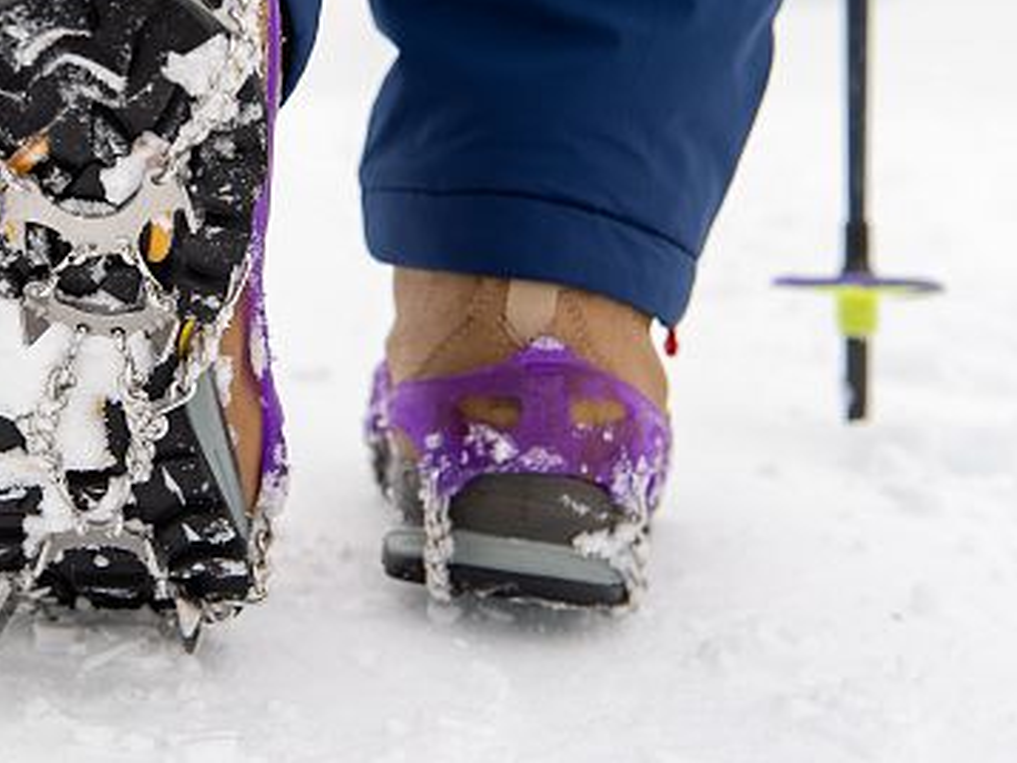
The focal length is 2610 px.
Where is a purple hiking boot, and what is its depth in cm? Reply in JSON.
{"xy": [84, 240], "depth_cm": 83.5}
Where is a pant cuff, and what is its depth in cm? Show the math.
Pixel: (531, 246)
Edge pixels: (366, 212), (693, 277)
Size in pixels = sqrt((693 - 366)^2 + (277 - 212)^2) = 333 px
Real size: about 13.7 cm
Distance = focal length * real size / size in pixels = 2610 * 13.7 / 333 = 107.4 cm
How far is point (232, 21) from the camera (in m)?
0.829
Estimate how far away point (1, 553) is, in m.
0.897
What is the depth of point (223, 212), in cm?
84.4
